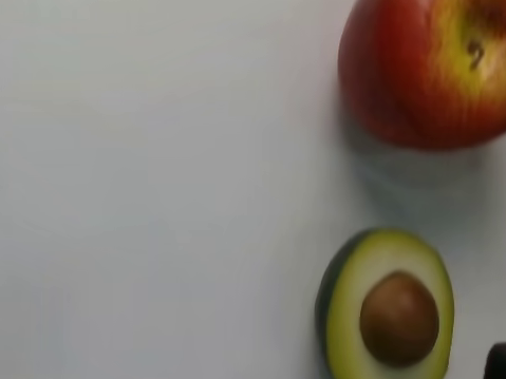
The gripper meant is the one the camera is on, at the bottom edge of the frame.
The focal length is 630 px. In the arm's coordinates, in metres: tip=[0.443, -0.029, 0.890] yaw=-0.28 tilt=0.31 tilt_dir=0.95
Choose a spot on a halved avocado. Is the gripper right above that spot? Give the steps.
Halved avocado: at (389, 330)
Spot straight below the gripper: (185, 233)
Gap right in the image: about 0.072 m
Gap up in the image: about -0.030 m
Image right, in the arm's axes = (cos(yaw), sin(yaw)) = (cos(-0.28), sin(-0.28)) = (0.961, -0.276)
Image up, in the arm's axes = (-sin(yaw), cos(yaw)) = (0.276, 0.961)
Move = gap right * image right + gap up * image up = 0.072 * (0.961, -0.276) + (-0.030) * (0.276, 0.961) = (0.061, -0.049) m
Target = tip + move = (0.443, -0.029) + (0.061, -0.049) = (0.504, -0.078) m
Length of the move = sqrt(0.061^2 + (-0.049)^2) = 0.078 m
Lined up (within 0.02 m)? 0.078 >= 0.02, so no
